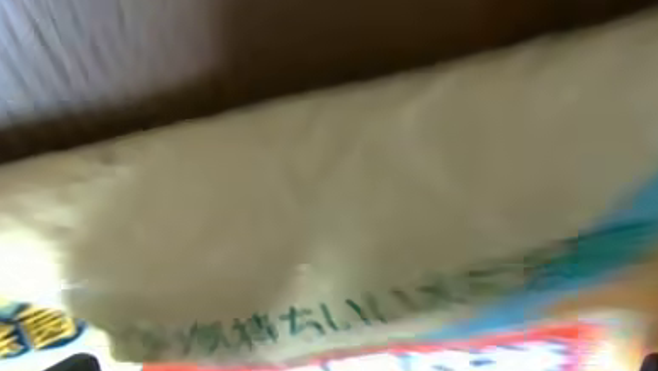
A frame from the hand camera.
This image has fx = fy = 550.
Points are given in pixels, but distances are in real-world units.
| the spot at (14, 344) to the spot at (109, 213) dist | 3cm |
| depth of the spot at (162, 216) | 10cm |
| depth to the spot at (339, 113) | 9cm |
| the spot at (14, 344) distance to camera | 11cm |
